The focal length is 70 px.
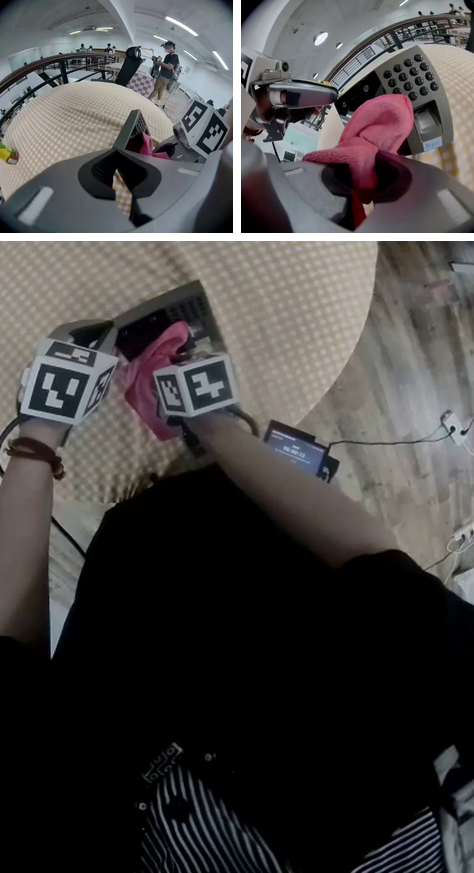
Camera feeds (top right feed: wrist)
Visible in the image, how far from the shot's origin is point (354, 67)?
5897 millimetres

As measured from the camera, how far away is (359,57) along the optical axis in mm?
5226

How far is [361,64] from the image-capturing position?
5.743m

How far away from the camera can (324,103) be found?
0.123 m

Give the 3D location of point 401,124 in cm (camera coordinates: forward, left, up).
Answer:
(6.3, -4.6, -0.9)

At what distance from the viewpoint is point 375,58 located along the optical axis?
2.178 feet

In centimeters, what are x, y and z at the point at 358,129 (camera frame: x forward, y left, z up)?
(7.6, -0.2, -1.5)

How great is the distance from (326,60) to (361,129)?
23.458ft

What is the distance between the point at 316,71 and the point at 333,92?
707.8 cm

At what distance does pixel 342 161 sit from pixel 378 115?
62mm

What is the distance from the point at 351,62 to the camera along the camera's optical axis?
552.8 cm

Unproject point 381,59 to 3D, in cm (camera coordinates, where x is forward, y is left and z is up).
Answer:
(49.4, -20.0, 52.1)

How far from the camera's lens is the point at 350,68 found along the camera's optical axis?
6.022 metres

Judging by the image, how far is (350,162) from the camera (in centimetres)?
6.5

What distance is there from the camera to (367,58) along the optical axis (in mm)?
5332
